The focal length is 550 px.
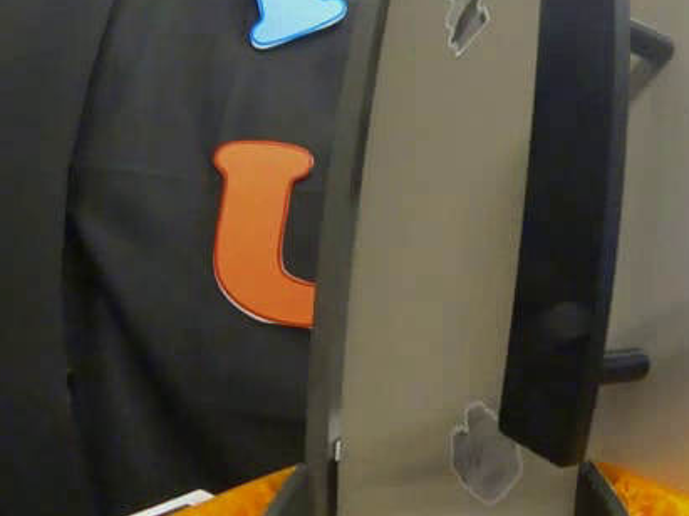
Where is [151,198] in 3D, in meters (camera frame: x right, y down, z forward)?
(-0.378, -0.124, 0.987)

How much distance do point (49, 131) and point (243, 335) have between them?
571 mm

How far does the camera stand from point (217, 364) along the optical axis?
0.990 meters

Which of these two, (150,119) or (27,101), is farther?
(150,119)

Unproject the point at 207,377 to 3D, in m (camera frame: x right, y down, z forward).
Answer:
(-0.273, 0.258, 0.992)

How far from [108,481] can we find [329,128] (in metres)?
0.971

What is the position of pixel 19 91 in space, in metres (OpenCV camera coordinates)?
(-0.598, -0.315, 0.781)

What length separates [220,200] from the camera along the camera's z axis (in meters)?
0.995

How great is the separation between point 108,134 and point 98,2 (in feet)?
1.049

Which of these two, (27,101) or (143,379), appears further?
(143,379)

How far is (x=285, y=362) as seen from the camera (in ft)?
3.216

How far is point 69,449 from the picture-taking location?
0.921 metres

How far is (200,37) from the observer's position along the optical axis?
3.289ft

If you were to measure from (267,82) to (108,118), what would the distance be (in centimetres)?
33.6

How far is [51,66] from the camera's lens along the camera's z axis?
840mm

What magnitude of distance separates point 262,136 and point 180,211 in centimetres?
22.5

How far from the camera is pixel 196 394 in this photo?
0.994m

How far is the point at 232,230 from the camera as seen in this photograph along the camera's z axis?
994mm

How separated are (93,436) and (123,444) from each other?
2.83 inches

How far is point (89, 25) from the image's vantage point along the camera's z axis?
0.903 m
